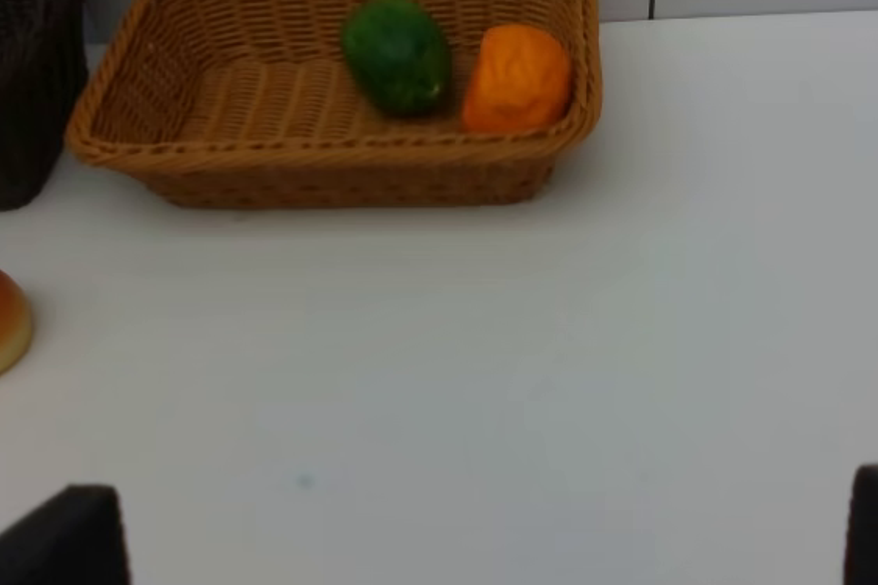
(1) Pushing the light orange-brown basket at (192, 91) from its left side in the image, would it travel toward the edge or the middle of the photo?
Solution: the middle
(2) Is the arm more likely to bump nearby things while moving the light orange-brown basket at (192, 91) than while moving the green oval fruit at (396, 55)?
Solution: yes
